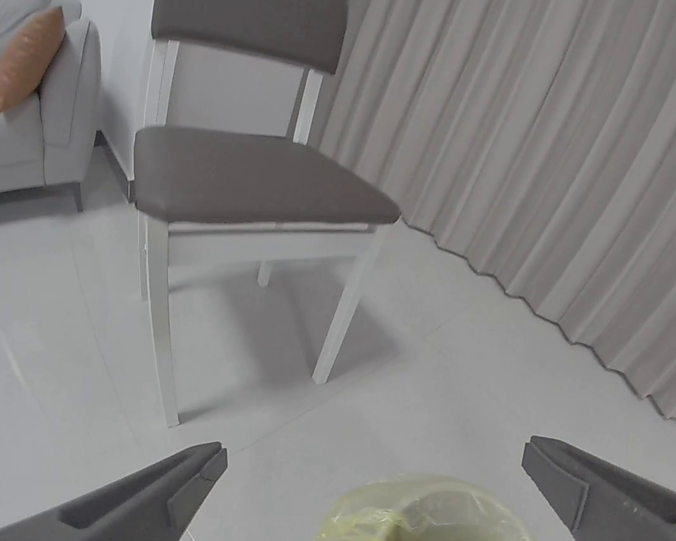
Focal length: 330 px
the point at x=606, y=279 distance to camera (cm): 110.9
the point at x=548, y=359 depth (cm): 109.0
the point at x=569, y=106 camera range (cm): 108.9
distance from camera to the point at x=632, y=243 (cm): 101.2
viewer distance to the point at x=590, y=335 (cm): 121.0
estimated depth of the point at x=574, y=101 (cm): 107.9
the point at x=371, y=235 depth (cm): 52.8
